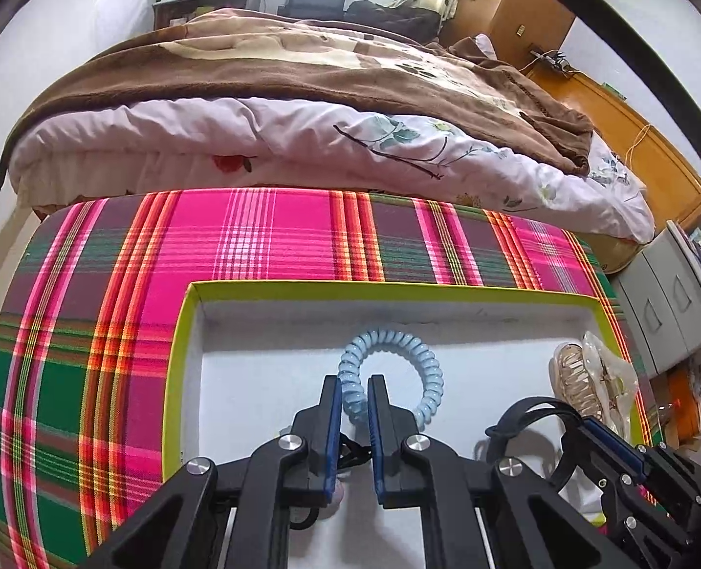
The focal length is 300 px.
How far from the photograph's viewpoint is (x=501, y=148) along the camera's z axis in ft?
1.64

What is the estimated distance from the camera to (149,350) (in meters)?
0.12

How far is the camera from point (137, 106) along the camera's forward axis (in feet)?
1.07

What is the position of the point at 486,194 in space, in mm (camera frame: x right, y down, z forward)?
(250, -170, 500)

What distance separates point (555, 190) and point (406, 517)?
69.7cm

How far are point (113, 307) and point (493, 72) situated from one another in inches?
67.59

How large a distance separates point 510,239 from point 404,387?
0.18 metres

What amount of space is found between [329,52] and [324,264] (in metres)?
0.81

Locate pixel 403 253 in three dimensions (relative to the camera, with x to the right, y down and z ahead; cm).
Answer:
(3.5, -2.1, 19.9)

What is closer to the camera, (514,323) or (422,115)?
(514,323)

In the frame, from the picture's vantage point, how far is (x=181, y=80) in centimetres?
38.1

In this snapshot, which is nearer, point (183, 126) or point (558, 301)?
point (558, 301)

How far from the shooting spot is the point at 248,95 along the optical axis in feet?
1.33

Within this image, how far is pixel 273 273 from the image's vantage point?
0.550 feet

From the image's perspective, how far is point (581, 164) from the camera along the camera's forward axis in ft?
2.11

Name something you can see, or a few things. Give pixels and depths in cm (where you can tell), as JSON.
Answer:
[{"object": "brown blanket", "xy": [263, 67], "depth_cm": 48.5}, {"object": "plaid cloth", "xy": [92, 355]}, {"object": "light blue spiral hair tie", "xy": [425, 360]}]

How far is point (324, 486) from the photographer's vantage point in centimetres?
6.3
